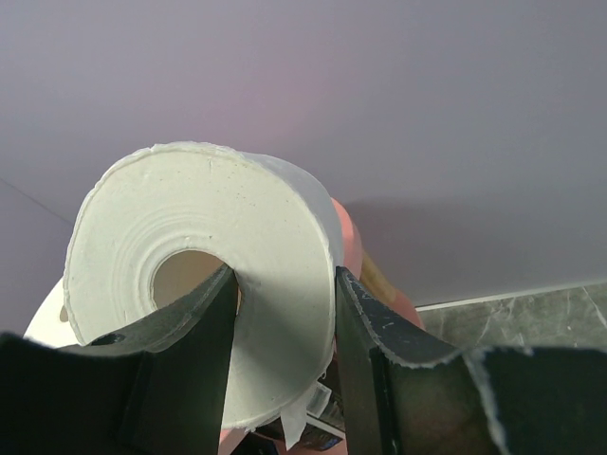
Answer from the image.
Question: Camera distance of the spot at (x=337, y=121)? Report lengths in mm. Roughly is fine. Write numbers in words.
Answer: Three hundred sixty-eight millimetres.

Question: Is the spot at (x=89, y=113) or the spot at (x=95, y=34) the nearer one?
Answer: The spot at (x=95, y=34).

Question: For this image, determine the depth of the spot at (x=582, y=178). Report lengths in mm. Roughly is fine. Write numbers in words.
Answer: Three hundred seventy-nine millimetres.

Question: What is the distance between the spot at (x=95, y=34) and the spot at (x=89, y=113), measured point to point? Report lengths in mm. Roughly is fine. Write numbers in words.
Answer: Eighty-six millimetres.

Question: Compute the depth of the spot at (x=418, y=52) in camera coordinates. Report lengths in mm. Roughly is fine. Write numbers in words.
Answer: Three hundred six millimetres.

Question: Camera distance of the spot at (x=418, y=200)? Report lengths in mm. Roughly is fine. Write numbers in words.
Answer: Four hundred thirty-seven millimetres.

Question: Tell me how far into the scene the spot at (x=42, y=56) sits, measured from the camera. Report lengths in mm. Roughly is fine. Write numbers in words.
Answer: Three hundred forty-eight millimetres.

